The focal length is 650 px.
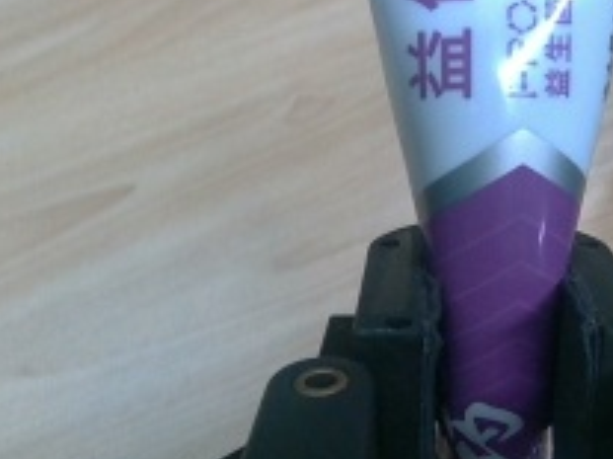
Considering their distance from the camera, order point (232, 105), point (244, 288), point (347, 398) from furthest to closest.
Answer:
point (232, 105)
point (244, 288)
point (347, 398)

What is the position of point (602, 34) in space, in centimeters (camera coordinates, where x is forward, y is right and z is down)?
(6.9, 3.3, -2.2)

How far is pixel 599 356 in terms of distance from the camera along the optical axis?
0.227ft

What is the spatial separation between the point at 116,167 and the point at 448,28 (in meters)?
0.211

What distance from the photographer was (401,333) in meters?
0.074

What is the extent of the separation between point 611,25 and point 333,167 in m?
0.187

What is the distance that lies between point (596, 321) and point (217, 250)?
185mm

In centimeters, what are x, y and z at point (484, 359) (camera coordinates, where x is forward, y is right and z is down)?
(7.9, 2.3, 1.7)

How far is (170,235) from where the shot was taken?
24.9 centimetres

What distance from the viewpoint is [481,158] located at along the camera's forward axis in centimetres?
7.2

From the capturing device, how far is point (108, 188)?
0.851ft

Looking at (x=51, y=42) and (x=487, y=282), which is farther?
(x=51, y=42)

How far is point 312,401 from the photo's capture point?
68 millimetres

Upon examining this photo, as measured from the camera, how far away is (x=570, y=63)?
6.9cm

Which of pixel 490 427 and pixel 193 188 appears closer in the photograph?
pixel 490 427

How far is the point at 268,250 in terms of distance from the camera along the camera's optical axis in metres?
0.243

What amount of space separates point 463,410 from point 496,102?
4.0 cm

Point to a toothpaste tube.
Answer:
(501, 158)
